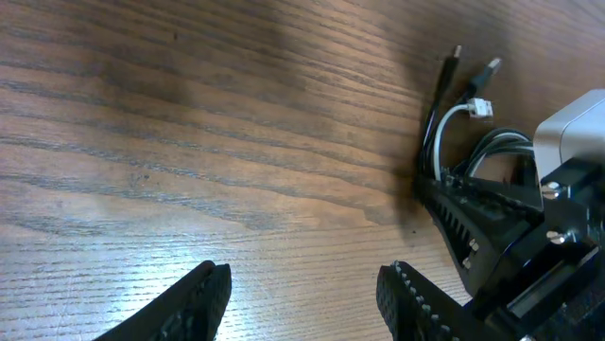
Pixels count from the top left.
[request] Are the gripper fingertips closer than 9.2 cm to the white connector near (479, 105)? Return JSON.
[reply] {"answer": false}
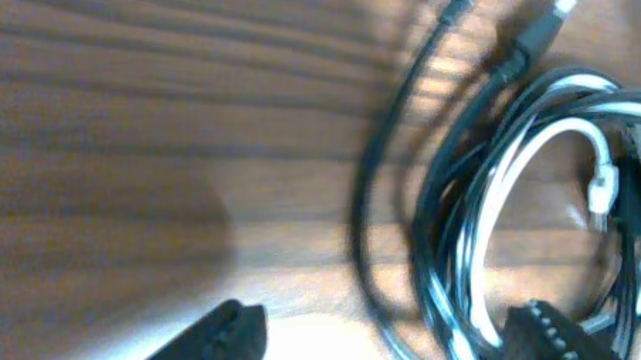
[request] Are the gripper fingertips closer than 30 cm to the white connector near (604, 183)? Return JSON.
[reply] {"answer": true}
